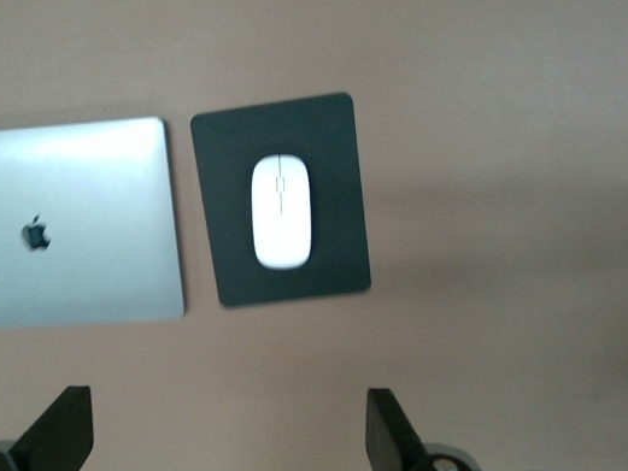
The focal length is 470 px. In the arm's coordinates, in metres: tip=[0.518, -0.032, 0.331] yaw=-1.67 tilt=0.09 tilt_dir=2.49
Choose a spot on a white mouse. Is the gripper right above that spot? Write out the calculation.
White mouse: pixel (280, 176)
Going straight down, the gripper lands at: (262, 245)
Offset right in the image ≈ 0.018 m
Offset up in the image ≈ 0.069 m
Image right, in the arm's axes = (cos(yaw), sin(yaw)) = (cos(-1.67), sin(-1.67)) = (-0.099, -0.995)
Image up, in the arm's axes = (-sin(yaw), cos(yaw)) = (0.995, -0.099)
Move = offset right × image right + offset up × image up = 0.018 × (-0.099, -0.995) + 0.069 × (0.995, -0.099) = (0.067, -0.025) m
Goal = tip + move = (0.518, -0.032) + (0.067, -0.025) = (0.585, -0.057) m
Length of the move = √(0.067² + (-0.025)²) = 0.072 m
Lined up (within 0.02 m)? 0.072 ≥ 0.02, so no
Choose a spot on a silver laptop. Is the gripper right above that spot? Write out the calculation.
Silver laptop: pixel (30, 227)
Going straight down, the gripper lands at: (262, 245)
Offset right in the image ≈ -0.248 m
Offset up in the image ≈ 0.021 m
Image right, in the arm's axes = (cos(yaw), sin(yaw)) = (cos(-1.67), sin(-1.67)) = (-0.099, -0.995)
Image up, in the arm's axes = (-sin(yaw), cos(yaw)) = (0.995, -0.099)
Move = offset right × image right + offset up × image up = -0.248 × (-0.099, -0.995) + 0.021 × (0.995, -0.099) = (0.045, 0.245) m
Goal = tip + move = (0.518, -0.032) + (0.045, 0.245) = (0.563, 0.213) m
Length of the move = √(0.045² + 0.245²) = 0.249 m
Lined up (within 0.02 m)? 0.249 ≥ 0.02, so no
